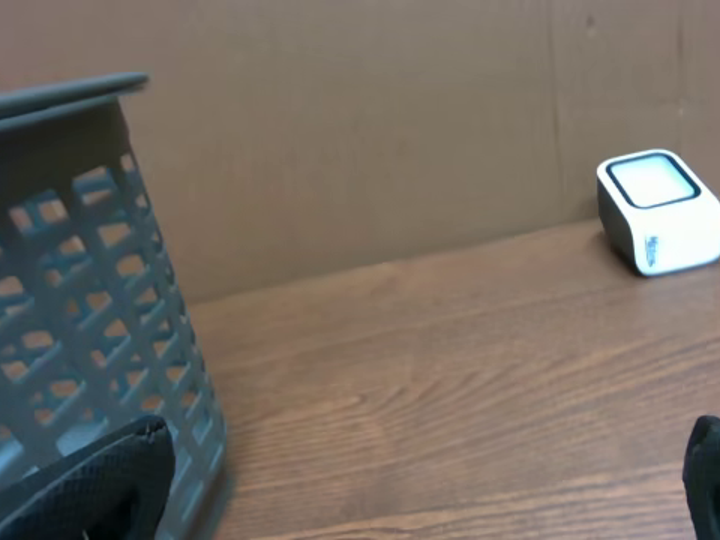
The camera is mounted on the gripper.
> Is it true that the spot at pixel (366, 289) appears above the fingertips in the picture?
Yes.
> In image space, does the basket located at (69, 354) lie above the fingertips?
Yes.
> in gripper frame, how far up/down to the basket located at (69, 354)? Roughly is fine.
2 in down.
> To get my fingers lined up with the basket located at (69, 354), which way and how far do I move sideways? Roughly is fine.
6 in left.
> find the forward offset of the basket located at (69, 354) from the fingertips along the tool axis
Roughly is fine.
4 in.
